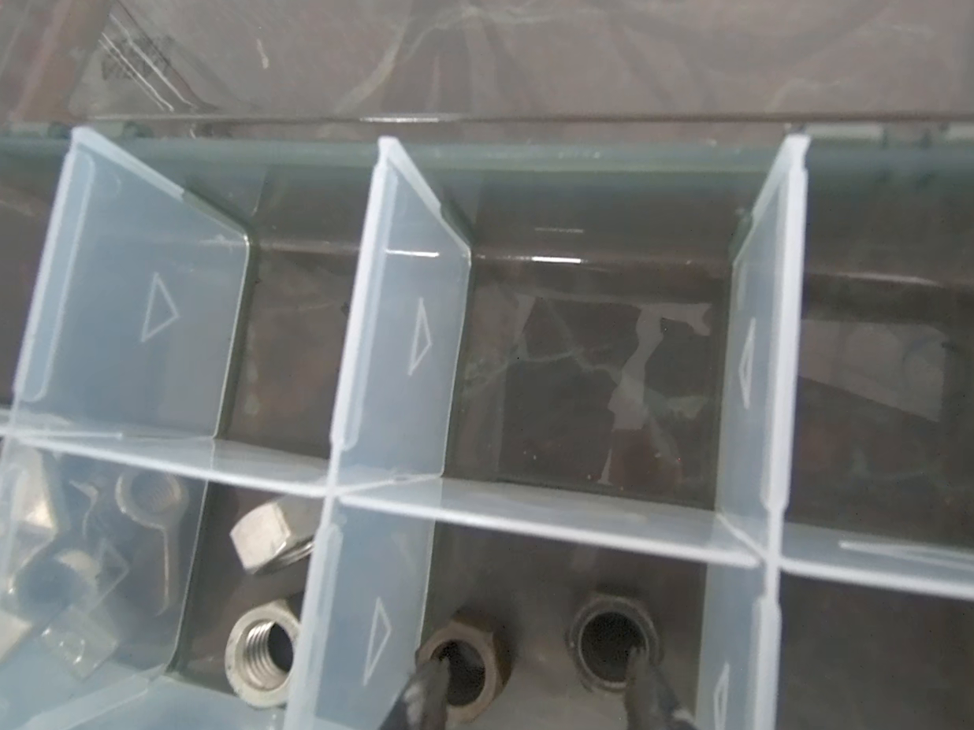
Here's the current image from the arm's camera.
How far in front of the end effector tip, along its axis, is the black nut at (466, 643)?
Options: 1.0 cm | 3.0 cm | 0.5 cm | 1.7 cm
3.0 cm
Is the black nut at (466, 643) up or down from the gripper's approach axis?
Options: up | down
down
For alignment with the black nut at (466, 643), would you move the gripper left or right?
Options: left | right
left
